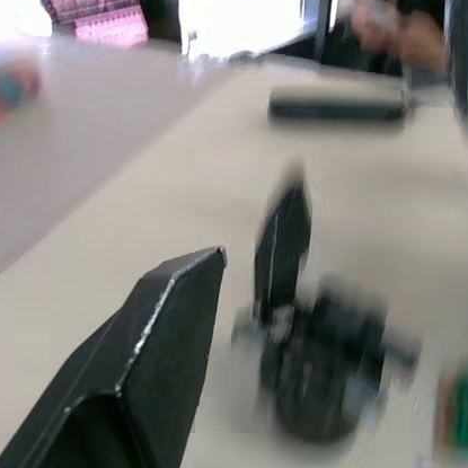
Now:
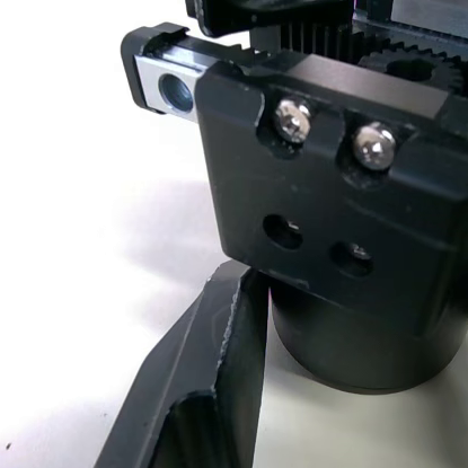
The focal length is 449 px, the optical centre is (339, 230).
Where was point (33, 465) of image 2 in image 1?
[199, 455]
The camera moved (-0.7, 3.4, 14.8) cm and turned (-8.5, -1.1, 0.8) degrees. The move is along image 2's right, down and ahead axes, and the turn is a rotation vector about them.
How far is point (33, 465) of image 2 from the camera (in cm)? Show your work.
Same point in image 1: (199, 455)
Lens distortion: too large to triangulate
Depth by eye ≈ 7.8 cm
